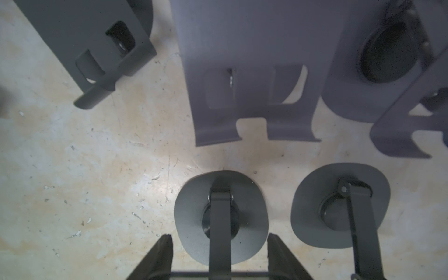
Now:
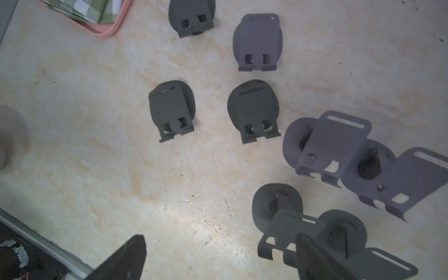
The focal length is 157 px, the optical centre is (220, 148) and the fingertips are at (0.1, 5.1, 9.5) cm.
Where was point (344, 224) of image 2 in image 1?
[346, 189]
